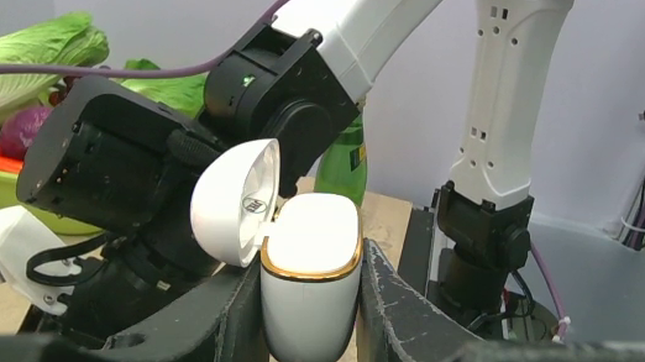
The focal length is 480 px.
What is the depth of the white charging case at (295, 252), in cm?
11.5
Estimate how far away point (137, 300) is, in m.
0.264
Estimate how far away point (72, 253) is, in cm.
27.1
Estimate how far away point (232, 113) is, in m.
0.264
